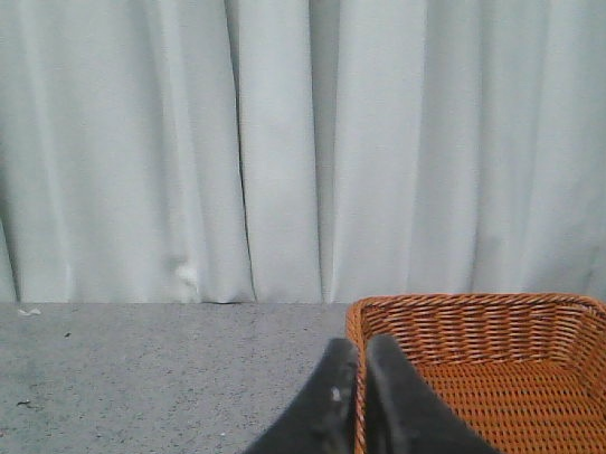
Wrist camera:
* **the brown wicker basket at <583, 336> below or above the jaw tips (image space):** above
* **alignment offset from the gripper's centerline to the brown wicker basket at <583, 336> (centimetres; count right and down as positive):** 21.1, 18.4
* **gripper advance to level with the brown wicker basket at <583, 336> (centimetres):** 34.8
